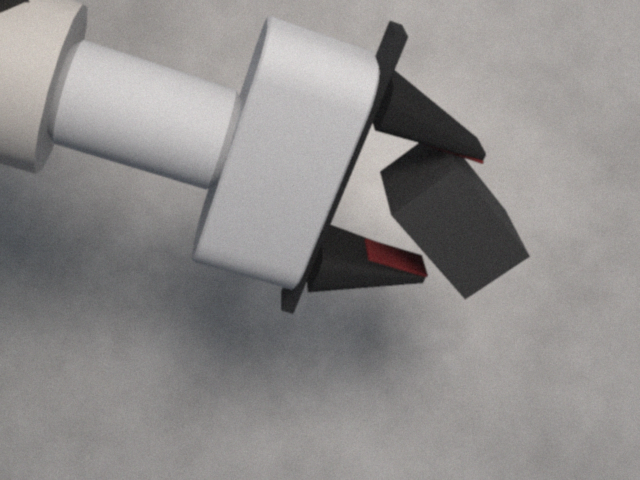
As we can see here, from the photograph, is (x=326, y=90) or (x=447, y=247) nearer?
(x=326, y=90)

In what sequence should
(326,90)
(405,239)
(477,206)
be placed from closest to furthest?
(326,90) → (477,206) → (405,239)

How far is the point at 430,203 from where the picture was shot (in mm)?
330

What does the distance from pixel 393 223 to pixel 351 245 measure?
0.253 metres

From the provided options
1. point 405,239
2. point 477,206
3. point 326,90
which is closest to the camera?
point 326,90

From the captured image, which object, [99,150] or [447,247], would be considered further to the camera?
[447,247]

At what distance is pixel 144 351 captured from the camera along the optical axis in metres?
0.606

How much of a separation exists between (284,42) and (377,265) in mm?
103

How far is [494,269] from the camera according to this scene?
13.64 inches

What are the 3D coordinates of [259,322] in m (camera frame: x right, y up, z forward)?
(-0.044, -0.059, 0.607)

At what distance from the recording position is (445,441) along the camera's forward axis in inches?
23.70

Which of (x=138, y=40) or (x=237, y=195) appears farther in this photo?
(x=138, y=40)

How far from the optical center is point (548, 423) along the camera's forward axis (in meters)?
0.603

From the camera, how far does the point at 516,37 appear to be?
0.621 meters

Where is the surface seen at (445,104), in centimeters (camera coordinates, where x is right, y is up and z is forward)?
(9.2, 9.9, 61.7)

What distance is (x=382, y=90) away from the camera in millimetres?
321

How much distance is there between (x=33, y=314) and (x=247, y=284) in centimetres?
15.5

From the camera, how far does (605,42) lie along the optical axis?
0.620m

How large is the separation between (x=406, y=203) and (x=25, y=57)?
14.9 centimetres

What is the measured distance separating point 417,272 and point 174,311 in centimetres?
29.0

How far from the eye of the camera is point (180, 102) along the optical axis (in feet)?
1.026

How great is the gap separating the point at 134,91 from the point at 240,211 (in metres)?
0.060

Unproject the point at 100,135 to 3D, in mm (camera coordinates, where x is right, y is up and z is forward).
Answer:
(-81, 39, 311)
